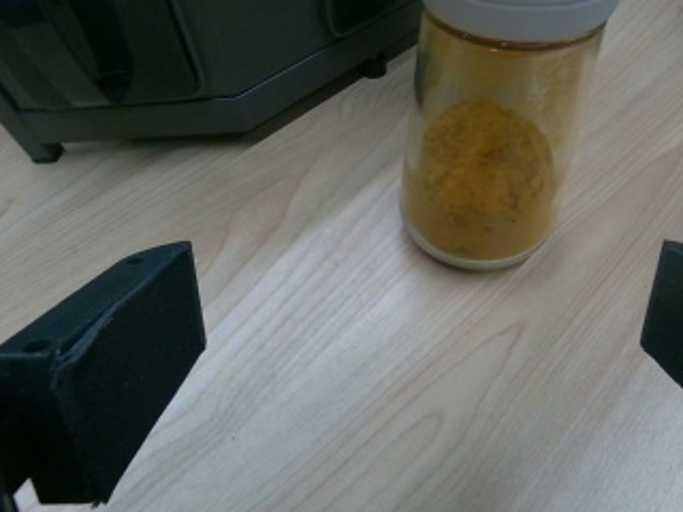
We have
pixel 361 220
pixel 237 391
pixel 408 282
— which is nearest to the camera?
pixel 237 391

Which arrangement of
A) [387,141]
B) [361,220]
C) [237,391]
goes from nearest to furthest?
[237,391], [361,220], [387,141]

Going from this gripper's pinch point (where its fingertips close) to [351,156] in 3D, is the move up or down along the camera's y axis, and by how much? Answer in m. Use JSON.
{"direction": "up", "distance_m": 0.051}

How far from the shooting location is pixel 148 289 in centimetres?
7.5

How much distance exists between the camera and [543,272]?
17.9cm

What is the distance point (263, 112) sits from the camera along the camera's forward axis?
0.734 ft

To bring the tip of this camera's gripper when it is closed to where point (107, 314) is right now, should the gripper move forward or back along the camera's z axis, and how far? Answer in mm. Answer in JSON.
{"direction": "back", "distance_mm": 43}

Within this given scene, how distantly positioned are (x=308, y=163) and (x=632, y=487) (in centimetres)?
18.4

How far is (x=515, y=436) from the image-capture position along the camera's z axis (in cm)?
14.2

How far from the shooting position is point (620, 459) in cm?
13.4

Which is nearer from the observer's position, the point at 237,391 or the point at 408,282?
the point at 237,391

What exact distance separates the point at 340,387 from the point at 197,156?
144 mm

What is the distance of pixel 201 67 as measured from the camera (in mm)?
190

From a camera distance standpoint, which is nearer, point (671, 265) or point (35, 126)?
point (671, 265)

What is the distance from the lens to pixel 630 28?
11.19 inches

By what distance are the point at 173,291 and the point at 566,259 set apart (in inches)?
6.16

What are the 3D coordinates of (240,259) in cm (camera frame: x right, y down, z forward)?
(-4.1, 0.1, 19.7)

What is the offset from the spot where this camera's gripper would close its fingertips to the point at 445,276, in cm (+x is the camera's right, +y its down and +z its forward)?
(2.1, 0.6, 7.2)

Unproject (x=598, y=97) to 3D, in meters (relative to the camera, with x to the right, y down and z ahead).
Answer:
(0.142, -0.088, 0.243)

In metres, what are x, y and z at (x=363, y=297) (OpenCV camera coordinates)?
(0.009, 0.016, 0.180)

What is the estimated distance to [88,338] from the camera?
6.3cm

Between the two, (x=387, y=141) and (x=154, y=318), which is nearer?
(x=154, y=318)

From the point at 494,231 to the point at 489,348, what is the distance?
42 millimetres

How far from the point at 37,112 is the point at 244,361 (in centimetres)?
15.1

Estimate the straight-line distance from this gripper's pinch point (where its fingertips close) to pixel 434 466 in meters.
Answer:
0.07

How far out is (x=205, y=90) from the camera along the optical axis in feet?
0.66

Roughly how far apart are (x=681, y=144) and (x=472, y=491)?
0.20m
